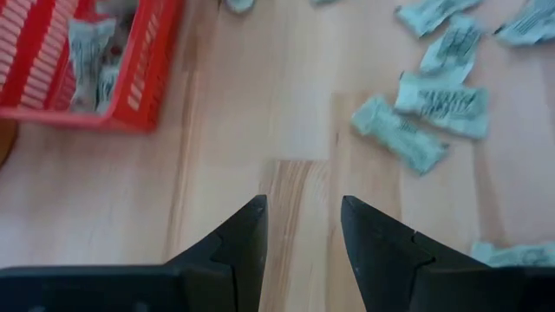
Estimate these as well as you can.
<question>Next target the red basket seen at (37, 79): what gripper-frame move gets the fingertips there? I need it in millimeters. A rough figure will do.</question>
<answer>left: 184 millimetres / up: 41 millimetres / forward: 109 millimetres</answer>
